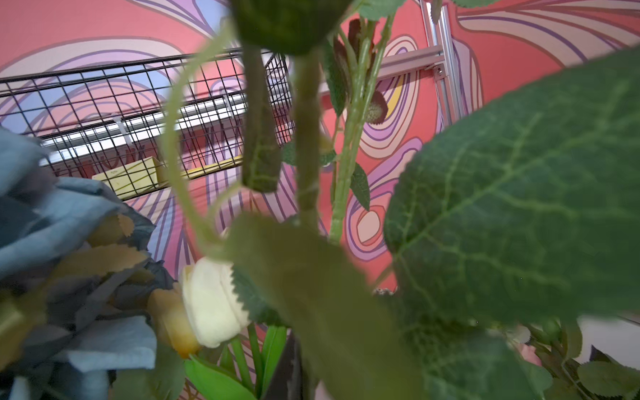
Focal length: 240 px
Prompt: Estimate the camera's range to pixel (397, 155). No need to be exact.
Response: 0.52 metres.

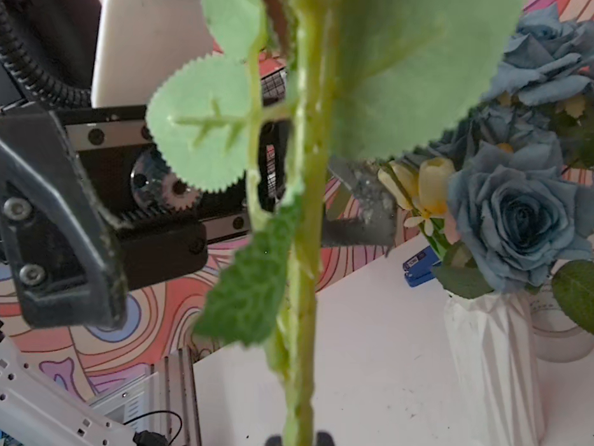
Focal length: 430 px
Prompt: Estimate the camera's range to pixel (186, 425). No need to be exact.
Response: 0.69 metres.

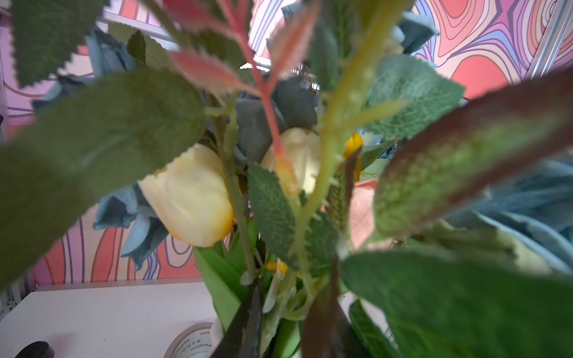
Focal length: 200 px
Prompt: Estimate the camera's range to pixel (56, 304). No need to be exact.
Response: 0.35 metres.

